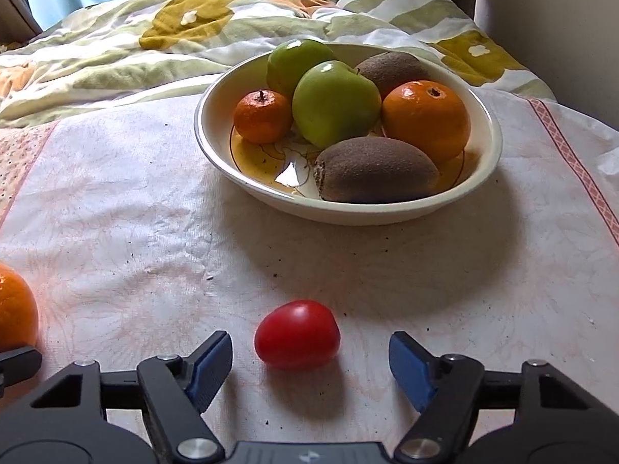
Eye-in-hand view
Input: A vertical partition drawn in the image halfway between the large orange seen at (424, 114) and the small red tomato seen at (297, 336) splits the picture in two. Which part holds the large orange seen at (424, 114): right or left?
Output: right
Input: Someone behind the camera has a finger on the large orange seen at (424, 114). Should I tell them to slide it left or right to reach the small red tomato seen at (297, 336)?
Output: left
